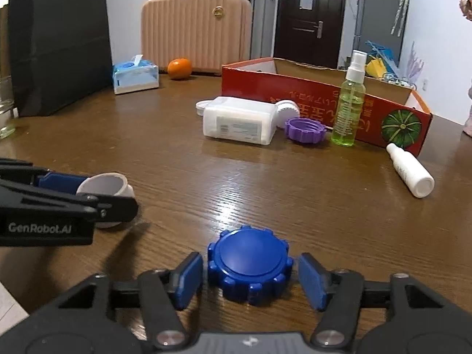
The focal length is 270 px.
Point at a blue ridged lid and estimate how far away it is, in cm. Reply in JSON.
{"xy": [250, 268], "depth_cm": 14.7}
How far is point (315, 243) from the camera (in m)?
0.198
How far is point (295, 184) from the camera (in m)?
0.265
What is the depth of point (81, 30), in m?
0.448
